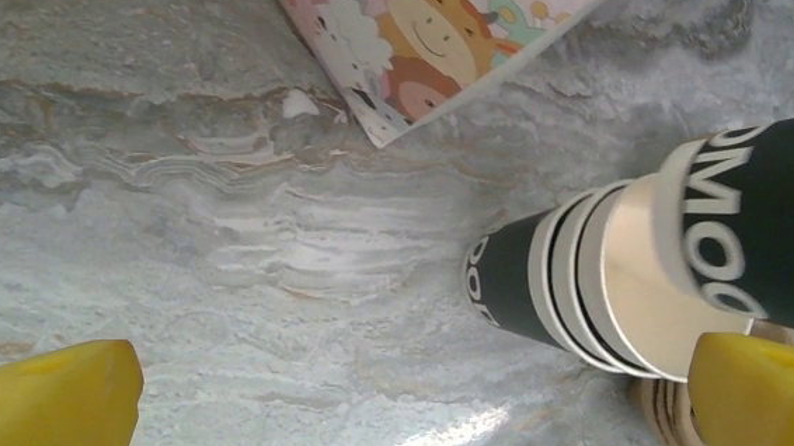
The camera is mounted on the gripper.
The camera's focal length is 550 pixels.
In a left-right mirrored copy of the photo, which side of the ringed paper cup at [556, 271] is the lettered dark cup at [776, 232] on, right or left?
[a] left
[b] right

a

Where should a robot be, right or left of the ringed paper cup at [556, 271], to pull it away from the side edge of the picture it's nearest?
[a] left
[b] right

a

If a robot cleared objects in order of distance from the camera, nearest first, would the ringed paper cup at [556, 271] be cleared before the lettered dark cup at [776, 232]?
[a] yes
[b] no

b

